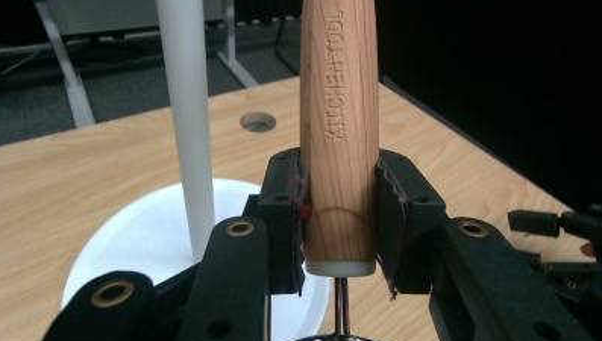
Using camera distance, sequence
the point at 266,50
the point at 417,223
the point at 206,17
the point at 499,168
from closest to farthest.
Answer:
the point at 417,223, the point at 499,168, the point at 206,17, the point at 266,50

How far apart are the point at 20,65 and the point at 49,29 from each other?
47.9 cm

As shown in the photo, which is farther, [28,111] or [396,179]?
[28,111]

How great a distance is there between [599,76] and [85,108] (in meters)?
1.657

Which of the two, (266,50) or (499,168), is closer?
(499,168)

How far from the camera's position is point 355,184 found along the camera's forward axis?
0.094m

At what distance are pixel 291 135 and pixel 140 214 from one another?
0.206 metres

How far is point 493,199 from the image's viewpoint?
1.296 feet

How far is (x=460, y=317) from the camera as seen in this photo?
6.9 cm

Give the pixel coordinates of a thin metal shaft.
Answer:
(338, 306)

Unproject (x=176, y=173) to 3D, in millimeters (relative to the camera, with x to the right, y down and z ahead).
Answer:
(-133, 3, 356)

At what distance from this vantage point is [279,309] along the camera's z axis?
10.36 inches

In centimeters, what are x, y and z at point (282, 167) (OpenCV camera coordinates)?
(-0.5, -0.1, 9.4)

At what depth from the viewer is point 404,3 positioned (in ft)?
3.864

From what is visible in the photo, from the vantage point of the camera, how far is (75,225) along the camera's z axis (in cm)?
29.9

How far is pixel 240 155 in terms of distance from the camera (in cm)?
39.5

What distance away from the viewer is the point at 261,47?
1.924 meters

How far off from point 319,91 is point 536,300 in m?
0.070
